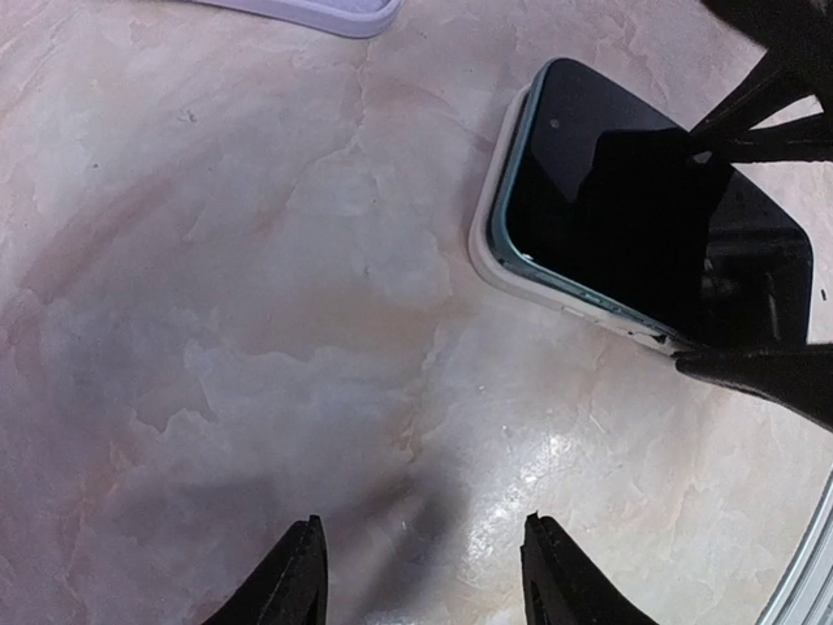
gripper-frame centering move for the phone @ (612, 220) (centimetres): right: 5, then up: 6
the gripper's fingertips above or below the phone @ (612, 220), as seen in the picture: below
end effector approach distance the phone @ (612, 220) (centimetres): 6
